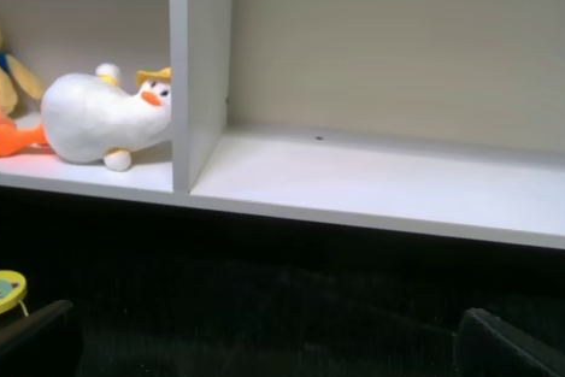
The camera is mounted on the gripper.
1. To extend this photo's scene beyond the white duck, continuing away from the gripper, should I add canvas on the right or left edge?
left
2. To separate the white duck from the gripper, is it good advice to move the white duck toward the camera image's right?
no
